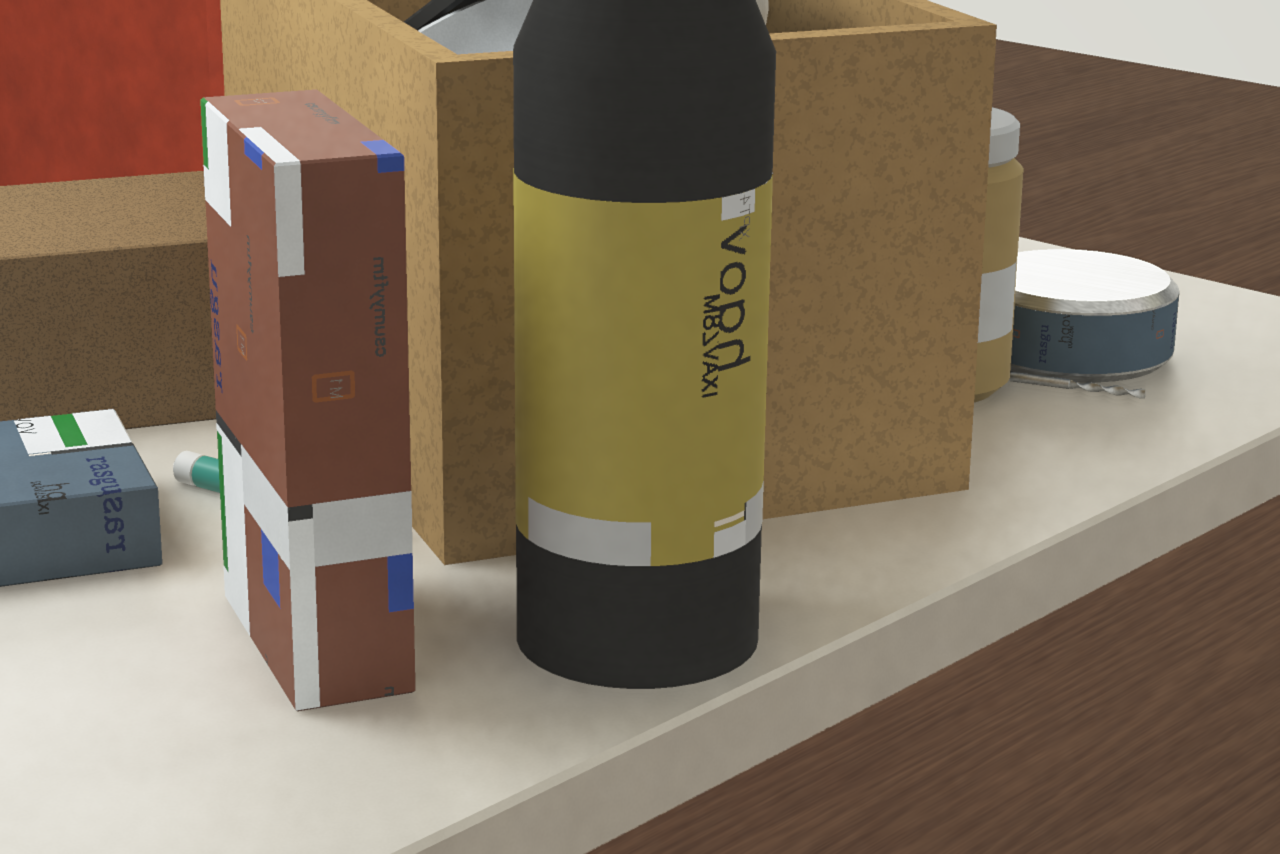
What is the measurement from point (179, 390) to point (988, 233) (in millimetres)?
319

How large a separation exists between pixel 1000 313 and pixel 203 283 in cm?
31.1

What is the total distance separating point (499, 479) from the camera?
0.826 meters

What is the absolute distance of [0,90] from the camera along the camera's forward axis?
2.336 metres

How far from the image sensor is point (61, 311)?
0.925 meters

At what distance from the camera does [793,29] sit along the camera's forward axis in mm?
967

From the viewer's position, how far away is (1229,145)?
516.5 cm

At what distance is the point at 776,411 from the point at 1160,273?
259 mm

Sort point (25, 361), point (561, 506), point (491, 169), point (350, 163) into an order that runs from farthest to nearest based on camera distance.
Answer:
point (25, 361)
point (491, 169)
point (561, 506)
point (350, 163)

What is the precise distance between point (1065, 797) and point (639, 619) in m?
1.821

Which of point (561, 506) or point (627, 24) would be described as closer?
point (627, 24)

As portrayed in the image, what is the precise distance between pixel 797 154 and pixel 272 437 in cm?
22.0

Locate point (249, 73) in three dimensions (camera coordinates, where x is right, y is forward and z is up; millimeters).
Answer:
(-159, 1008, 144)

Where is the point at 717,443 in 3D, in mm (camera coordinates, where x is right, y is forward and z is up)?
(23, 722, -5)

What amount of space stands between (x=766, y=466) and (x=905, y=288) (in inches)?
3.10

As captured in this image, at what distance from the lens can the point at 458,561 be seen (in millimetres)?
830

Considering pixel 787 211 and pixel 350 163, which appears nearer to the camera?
pixel 350 163

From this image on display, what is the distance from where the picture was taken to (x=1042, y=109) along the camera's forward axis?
17.950ft

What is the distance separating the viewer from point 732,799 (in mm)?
2464

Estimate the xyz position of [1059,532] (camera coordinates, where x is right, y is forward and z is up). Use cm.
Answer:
(14.6, 86.2, -3.7)

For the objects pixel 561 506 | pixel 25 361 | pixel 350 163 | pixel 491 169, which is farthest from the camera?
pixel 25 361

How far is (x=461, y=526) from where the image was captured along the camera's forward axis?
82.6cm
